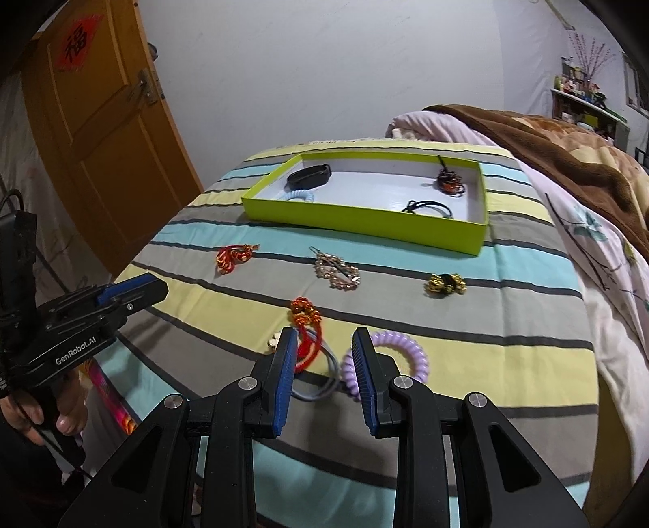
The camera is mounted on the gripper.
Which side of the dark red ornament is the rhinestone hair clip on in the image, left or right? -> Left
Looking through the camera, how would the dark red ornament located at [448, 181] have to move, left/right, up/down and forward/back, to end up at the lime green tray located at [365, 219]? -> Left: 0.116 m / down: 0.063 m / back: 0.039 m
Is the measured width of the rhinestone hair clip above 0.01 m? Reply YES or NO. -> YES
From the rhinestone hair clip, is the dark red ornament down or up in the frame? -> Up
